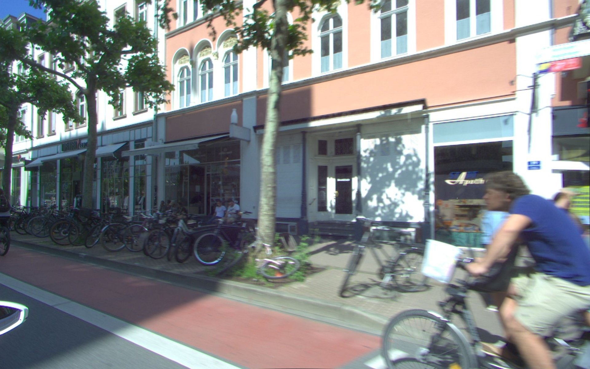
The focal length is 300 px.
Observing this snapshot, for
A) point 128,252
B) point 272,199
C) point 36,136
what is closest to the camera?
point 272,199

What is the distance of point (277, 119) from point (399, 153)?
528cm

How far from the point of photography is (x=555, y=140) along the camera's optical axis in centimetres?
787

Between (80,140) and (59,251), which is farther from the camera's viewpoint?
(80,140)

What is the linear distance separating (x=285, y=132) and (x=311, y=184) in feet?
7.26

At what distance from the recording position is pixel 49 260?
24.6ft

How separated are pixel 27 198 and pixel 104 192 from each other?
38.1ft

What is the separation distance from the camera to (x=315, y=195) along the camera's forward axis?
11865mm

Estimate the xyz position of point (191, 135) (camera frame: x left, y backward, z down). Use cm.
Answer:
(508, -1470, -255)

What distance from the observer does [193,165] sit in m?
14.8

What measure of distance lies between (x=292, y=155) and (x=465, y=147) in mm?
5963

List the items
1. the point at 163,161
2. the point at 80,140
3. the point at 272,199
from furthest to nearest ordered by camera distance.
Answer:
the point at 80,140, the point at 163,161, the point at 272,199

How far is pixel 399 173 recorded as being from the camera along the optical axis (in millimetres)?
9726

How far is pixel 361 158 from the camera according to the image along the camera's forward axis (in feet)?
34.1

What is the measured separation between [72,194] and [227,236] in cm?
2034

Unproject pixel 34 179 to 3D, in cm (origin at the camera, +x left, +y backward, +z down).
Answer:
(2106, -2435, -84)

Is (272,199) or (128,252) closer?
(272,199)

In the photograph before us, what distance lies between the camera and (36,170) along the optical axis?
911 inches

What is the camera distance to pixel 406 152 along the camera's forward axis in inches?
379

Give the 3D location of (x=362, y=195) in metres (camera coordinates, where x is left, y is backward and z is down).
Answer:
(-2.26, -10.25, 0.16)

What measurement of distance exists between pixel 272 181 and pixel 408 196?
5421 mm

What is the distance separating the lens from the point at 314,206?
11.8m

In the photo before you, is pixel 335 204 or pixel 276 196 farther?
pixel 335 204
